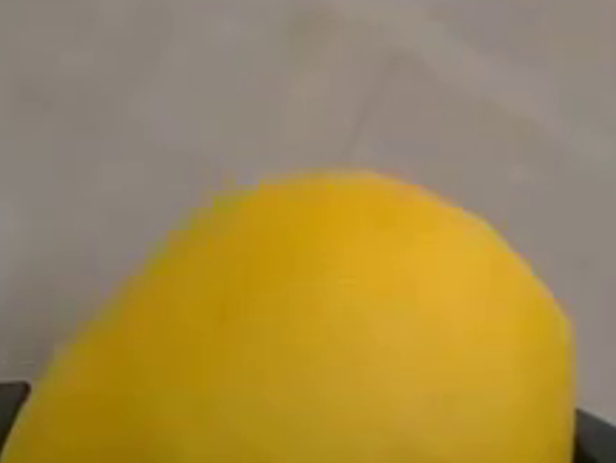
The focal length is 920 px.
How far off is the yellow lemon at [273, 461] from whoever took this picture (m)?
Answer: 0.068
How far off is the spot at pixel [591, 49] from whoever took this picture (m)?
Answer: 0.147
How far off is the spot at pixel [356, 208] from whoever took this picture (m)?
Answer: 0.084
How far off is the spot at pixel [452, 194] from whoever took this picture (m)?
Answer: 0.135
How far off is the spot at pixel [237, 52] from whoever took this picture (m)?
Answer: 0.130
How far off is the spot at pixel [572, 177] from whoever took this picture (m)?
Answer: 0.142
